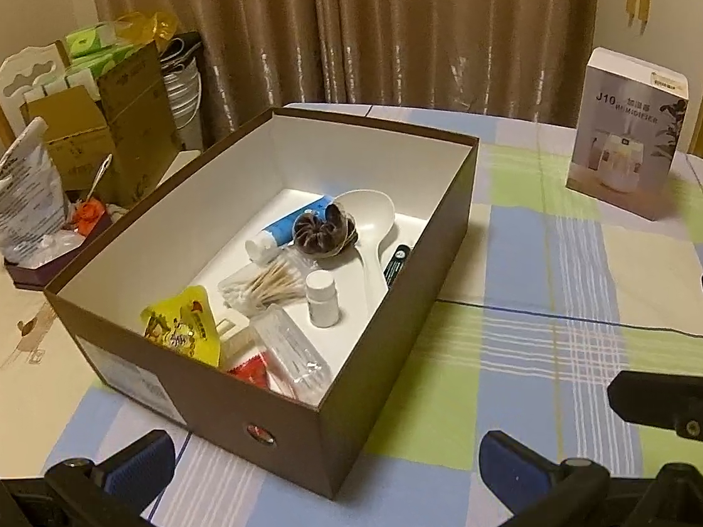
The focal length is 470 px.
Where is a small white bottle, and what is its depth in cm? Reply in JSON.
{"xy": [323, 297], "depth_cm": 40.2}
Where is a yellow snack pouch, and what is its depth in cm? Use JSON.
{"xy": [180, 330], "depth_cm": 36.1}
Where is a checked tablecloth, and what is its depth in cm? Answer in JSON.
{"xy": [555, 311], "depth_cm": 42.0}
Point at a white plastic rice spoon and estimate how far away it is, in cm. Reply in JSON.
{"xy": [369, 223], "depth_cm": 50.2}
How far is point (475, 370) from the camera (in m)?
0.38
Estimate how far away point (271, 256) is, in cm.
48.7
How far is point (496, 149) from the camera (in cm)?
63.9
